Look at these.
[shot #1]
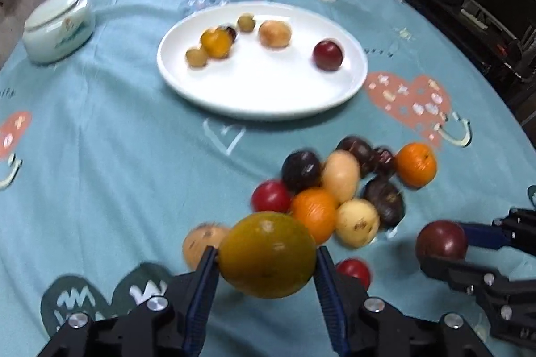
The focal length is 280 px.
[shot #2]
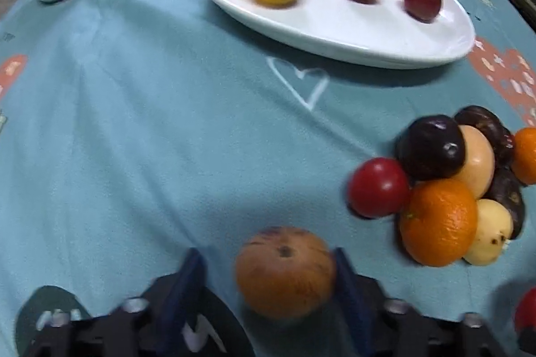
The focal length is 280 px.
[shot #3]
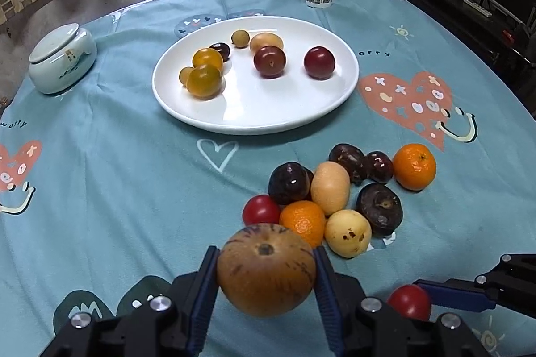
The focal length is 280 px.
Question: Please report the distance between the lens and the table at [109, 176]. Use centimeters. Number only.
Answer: 26.5

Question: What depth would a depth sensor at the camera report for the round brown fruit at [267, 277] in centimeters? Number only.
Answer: 9.7

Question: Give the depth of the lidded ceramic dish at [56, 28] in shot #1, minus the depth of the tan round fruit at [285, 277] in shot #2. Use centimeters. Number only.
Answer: 17.7

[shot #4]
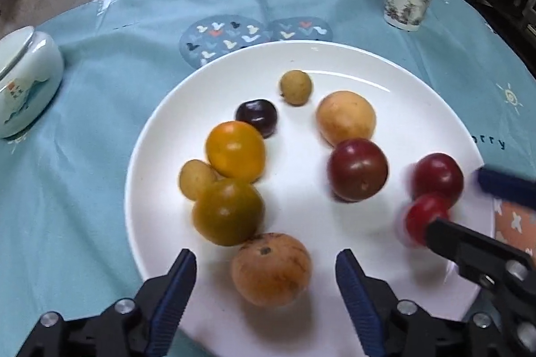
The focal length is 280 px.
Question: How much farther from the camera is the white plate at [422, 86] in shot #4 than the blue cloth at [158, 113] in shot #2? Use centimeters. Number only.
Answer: 4.2

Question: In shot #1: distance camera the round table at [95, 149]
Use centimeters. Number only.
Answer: 24.4

